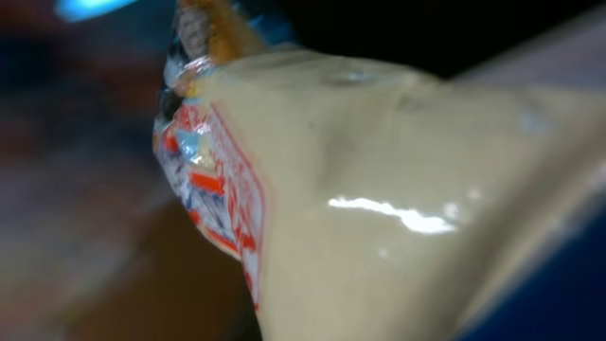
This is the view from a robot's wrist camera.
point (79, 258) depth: 31.8 in
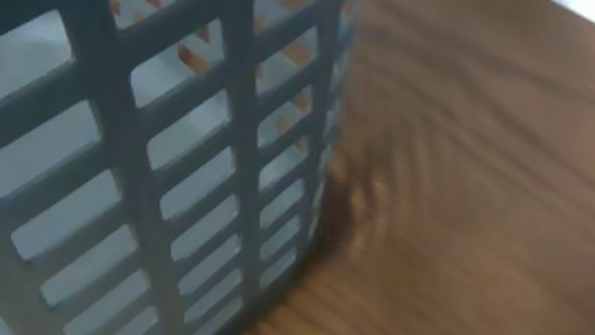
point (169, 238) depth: 8.3 in
